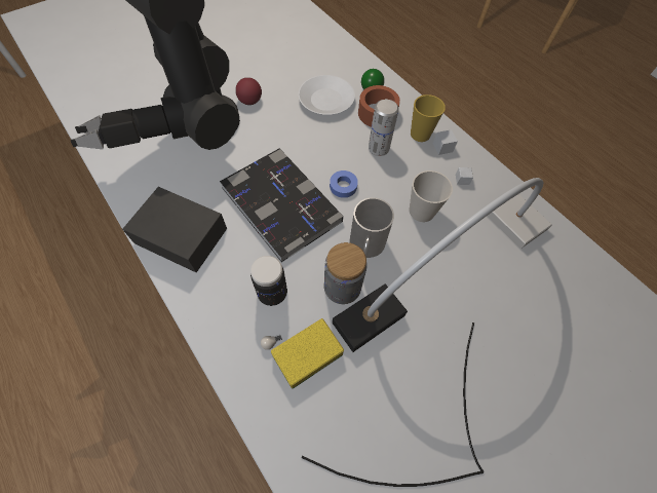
| distance to the spot at (36, 74) minus distance to the sponge near (307, 352) | 37 centimeters |
| the book near (281, 203) or the spot at (203, 375) farther away | The spot at (203, 375) |
| lens-to-jar near (344, 272) distance | 68 centimeters |
| camera proximity the spot at (353, 221) vs the spot at (359, 112) | The spot at (353, 221) |
| the spot at (227, 162)/the spot at (95, 133) farther from lens | The spot at (227, 162) |
| straight-line distance the sponge near (307, 352) to the book near (281, 203) | 33 centimeters |
| the spot at (311, 126) depth estimate | 102 centimeters |
